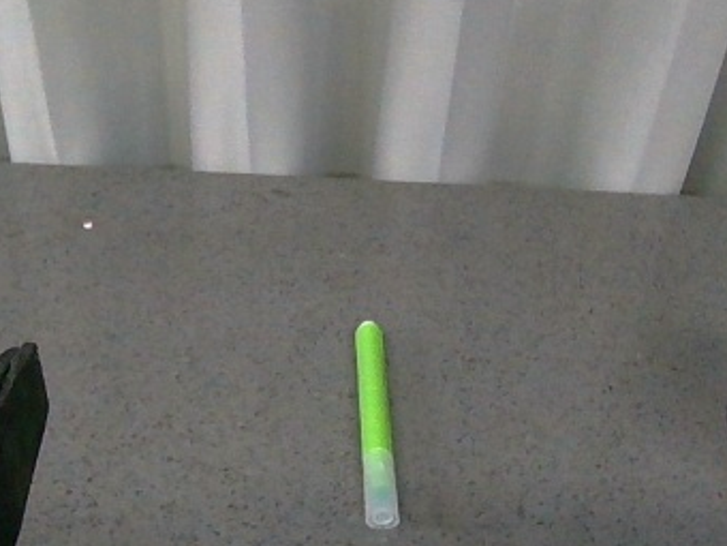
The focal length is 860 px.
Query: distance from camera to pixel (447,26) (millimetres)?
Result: Seen from the camera, pixel (447,26) lies at a depth of 590 millimetres.
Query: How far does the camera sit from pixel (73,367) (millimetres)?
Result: The distance between the lens and pixel (73,367) is 478 millimetres.
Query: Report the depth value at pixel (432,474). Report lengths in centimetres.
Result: From where the picture was taken, pixel (432,474) is about 43.9 centimetres away.
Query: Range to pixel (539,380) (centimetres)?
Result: From the lens, pixel (539,380) is about 50.4 centimetres away.
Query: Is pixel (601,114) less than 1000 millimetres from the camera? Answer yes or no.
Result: Yes
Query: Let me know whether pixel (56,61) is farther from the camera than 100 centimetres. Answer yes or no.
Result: No
